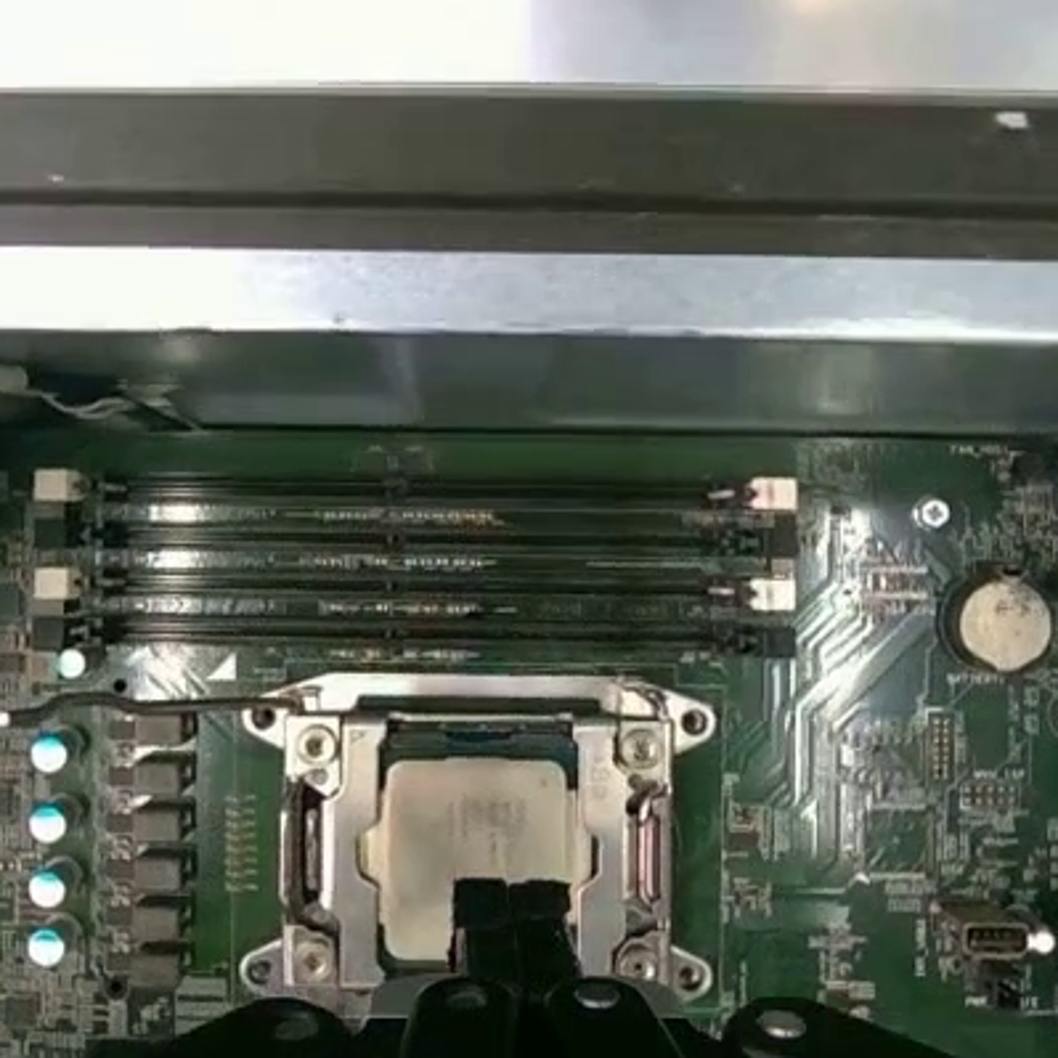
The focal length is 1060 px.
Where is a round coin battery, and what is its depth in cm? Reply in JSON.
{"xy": [995, 624], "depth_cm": 22.4}
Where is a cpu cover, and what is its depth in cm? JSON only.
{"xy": [316, 841], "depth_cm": 22.4}
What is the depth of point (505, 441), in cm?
22.2
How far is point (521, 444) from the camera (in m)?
0.223
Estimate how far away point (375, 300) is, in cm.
8.3
